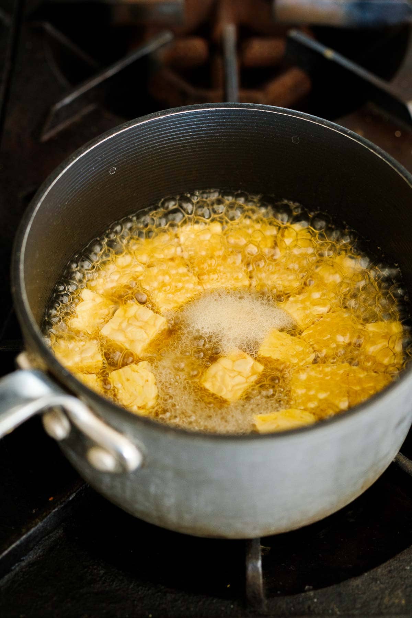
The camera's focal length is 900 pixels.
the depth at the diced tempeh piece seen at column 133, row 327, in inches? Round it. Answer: 16 inches
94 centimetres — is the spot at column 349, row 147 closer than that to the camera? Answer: Yes
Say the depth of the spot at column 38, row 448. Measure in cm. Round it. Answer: 41 centimetres
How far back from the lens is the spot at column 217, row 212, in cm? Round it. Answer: 46 centimetres
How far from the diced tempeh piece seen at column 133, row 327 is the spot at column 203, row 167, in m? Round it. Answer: 0.09 metres
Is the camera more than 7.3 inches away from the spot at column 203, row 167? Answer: Yes
